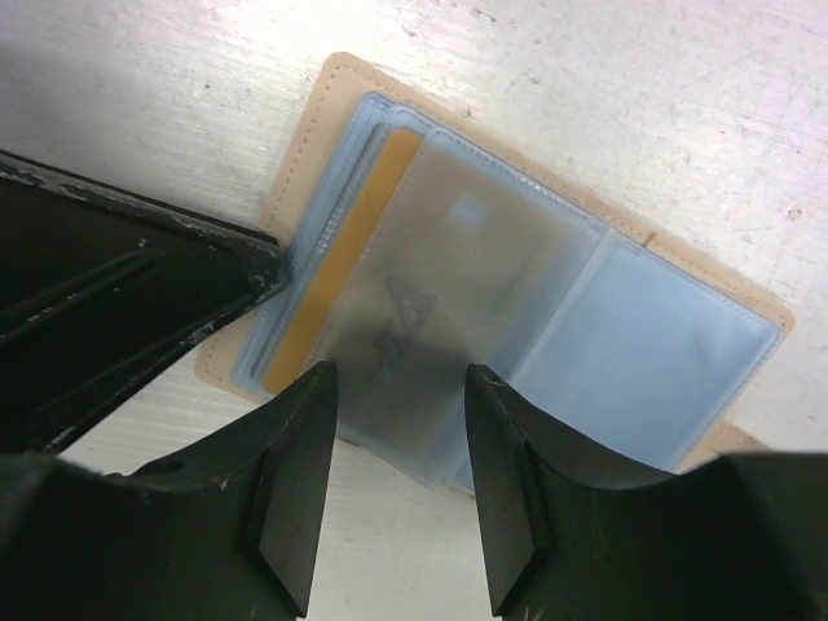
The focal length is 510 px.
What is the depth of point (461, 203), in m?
0.15
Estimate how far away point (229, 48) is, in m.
0.13
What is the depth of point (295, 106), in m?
0.14
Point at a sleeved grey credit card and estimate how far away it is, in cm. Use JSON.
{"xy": [446, 259], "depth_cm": 15.1}
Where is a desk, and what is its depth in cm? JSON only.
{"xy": [673, 105], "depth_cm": 14.2}
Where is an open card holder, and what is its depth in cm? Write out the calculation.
Position in the image: (647, 351)
Opposite edges: (264, 210), (708, 432)
Size in pixels = √((708 - 264)² + (432 - 210)²) = 496 px
Physical size ≈ 16.4 cm
Distance from the camera = focal length × physical size / size in pixels = 510 × 16.4 / 496 = 16.9 cm
